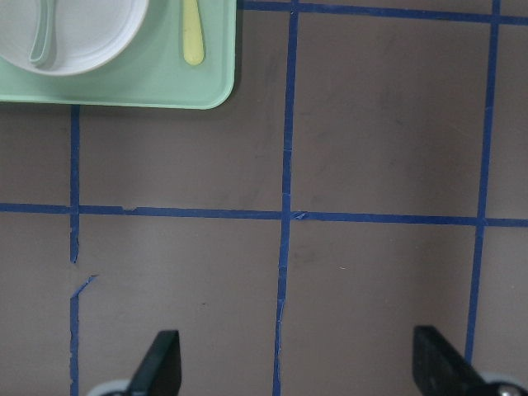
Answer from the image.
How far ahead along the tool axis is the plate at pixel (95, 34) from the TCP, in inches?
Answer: 11.1 in
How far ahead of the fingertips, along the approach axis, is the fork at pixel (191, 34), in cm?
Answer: 28.5 cm
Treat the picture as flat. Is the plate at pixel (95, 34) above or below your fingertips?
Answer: above
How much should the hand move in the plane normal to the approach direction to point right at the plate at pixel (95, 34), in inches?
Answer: 8.0 in to the left / 8.3 in up
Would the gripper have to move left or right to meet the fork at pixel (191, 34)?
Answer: left
